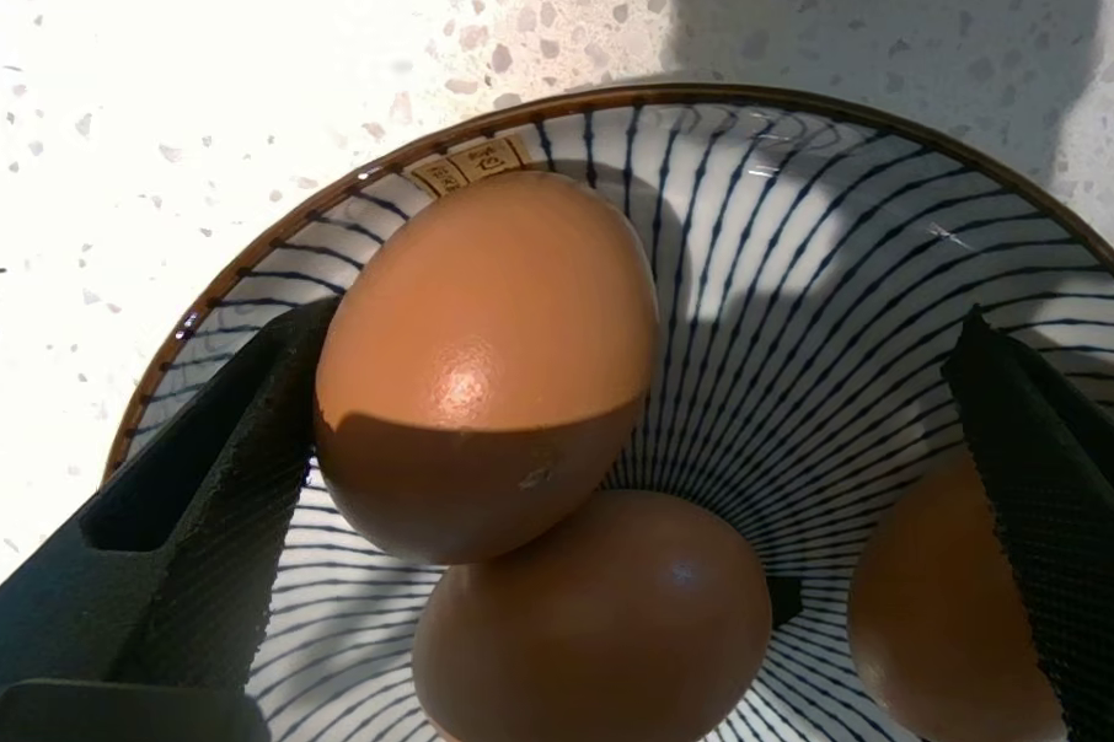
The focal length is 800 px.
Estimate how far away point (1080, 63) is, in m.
0.127
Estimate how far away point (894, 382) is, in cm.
14.3
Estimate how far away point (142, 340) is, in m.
0.140
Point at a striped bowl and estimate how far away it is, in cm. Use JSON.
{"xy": [834, 227], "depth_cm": 13.1}
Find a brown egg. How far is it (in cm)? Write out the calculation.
Position in the image: (626, 571)
Opposite edges: (437, 725), (758, 561)
Span in the image = √((758 − 437)² + (725 − 561)²) = 360 px
Physical span ≈ 5.7 cm
Depth = focal length × physical span ÷ span in the image = 800 × 5.7 ÷ 360 = 12.7 cm
